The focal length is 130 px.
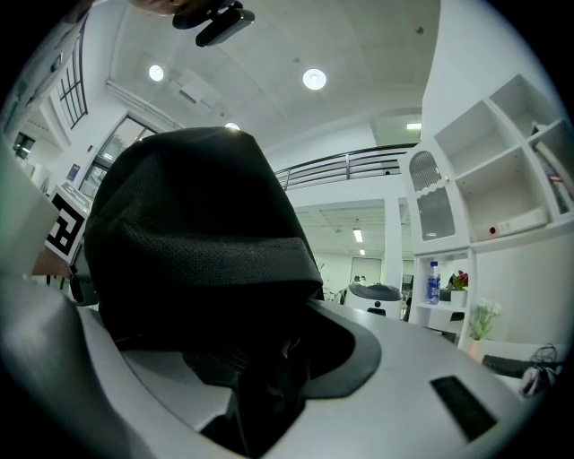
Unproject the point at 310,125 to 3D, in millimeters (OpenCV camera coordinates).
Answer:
(777, -3221, 3397)

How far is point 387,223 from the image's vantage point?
1.78m

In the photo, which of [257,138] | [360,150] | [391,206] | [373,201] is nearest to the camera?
[391,206]

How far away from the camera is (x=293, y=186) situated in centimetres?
326.8

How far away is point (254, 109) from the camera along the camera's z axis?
3507 millimetres

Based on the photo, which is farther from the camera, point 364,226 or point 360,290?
point 364,226

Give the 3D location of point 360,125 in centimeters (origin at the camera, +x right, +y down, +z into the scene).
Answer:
(207.1, -293.5, 287.3)

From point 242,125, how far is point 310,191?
3900mm

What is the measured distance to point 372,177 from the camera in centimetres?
203.7

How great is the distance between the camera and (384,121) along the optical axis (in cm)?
258.2

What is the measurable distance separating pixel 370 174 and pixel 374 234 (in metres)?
2.10

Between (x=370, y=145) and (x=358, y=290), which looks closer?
(x=358, y=290)

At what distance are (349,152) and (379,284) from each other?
2841 millimetres

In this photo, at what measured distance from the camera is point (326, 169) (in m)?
2.87

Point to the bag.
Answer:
(188, 241)

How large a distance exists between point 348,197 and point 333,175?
802mm

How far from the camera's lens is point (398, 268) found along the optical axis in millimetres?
1523

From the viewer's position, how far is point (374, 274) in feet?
16.03
